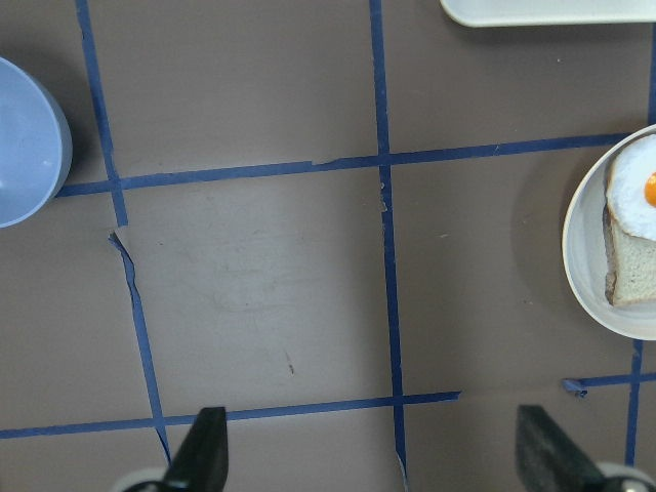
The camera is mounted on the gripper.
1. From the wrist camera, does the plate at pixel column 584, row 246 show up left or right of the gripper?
Right!
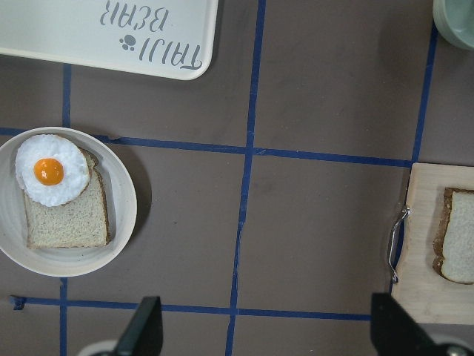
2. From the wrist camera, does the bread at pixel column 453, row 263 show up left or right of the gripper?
Right!
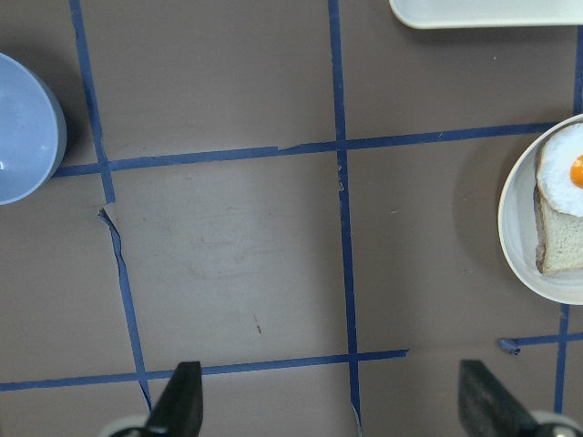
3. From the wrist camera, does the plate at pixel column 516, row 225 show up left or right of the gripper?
Right!
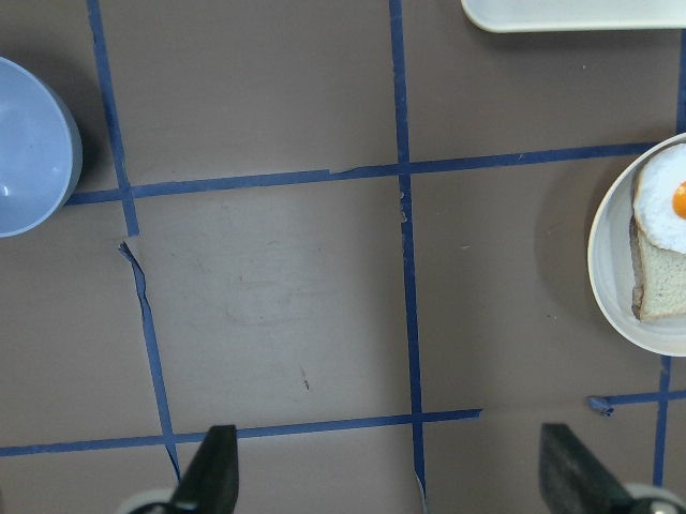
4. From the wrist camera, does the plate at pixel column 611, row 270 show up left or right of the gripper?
Right!
